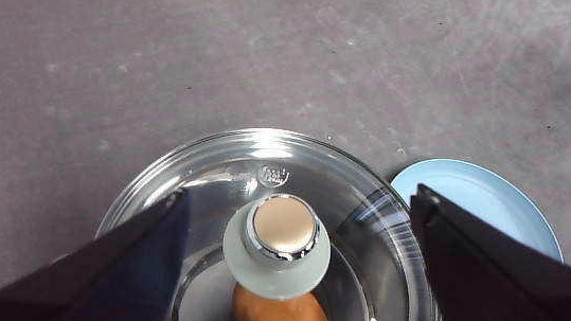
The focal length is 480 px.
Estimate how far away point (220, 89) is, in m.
0.625
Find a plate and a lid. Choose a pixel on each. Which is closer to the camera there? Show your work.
Plate: pixel (467, 183), depth ≈ 58.6 cm
Lid: pixel (373, 295), depth ≈ 38.4 cm
Depths: 38.4 < 58.6
Closer to the camera: lid
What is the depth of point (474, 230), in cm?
10.1
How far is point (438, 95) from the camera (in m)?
0.703
